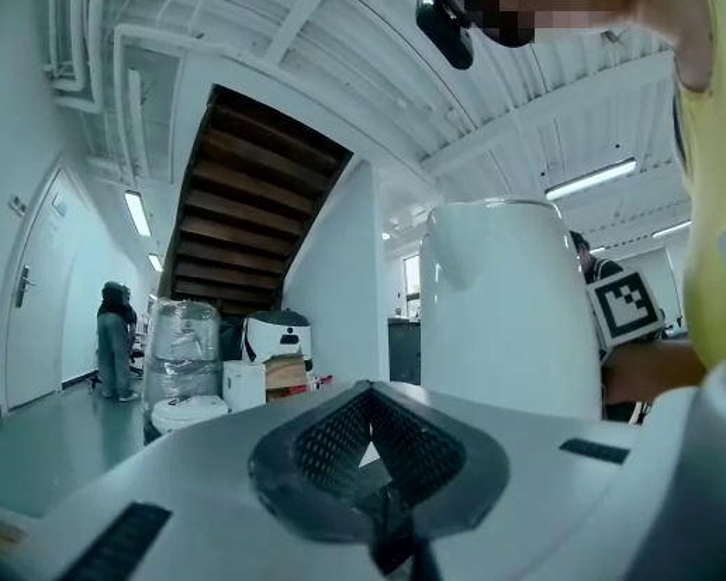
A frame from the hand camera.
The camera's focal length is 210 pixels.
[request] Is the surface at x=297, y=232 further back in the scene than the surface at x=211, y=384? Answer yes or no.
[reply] yes
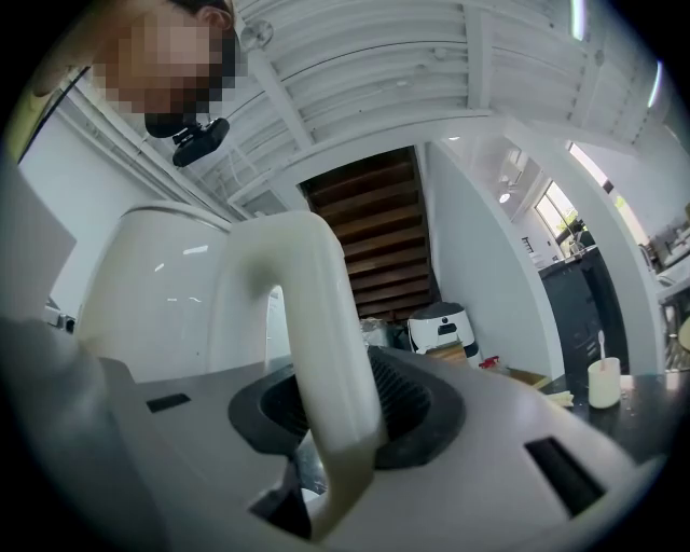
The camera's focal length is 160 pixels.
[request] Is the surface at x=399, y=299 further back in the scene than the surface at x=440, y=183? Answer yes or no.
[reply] yes
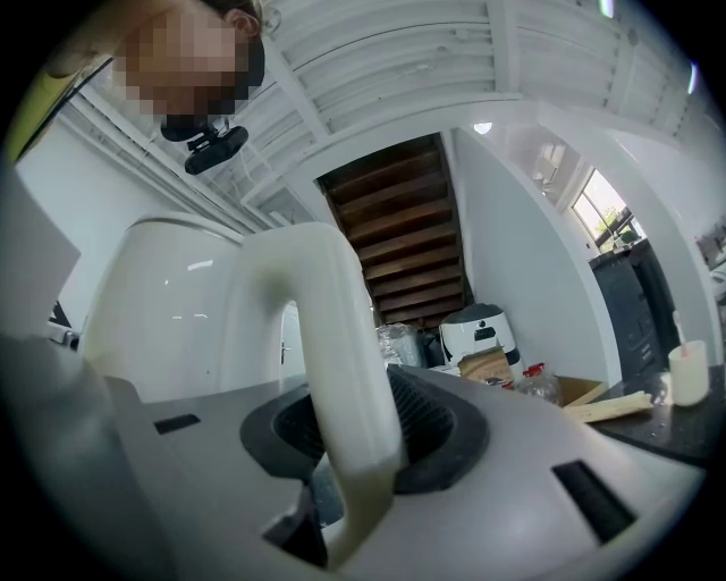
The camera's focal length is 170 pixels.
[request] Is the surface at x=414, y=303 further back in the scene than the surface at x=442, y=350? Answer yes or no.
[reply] yes
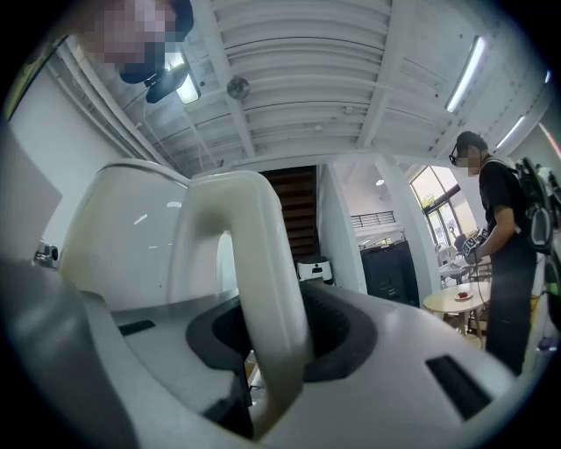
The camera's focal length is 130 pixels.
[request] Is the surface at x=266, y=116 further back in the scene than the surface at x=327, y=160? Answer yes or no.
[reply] no
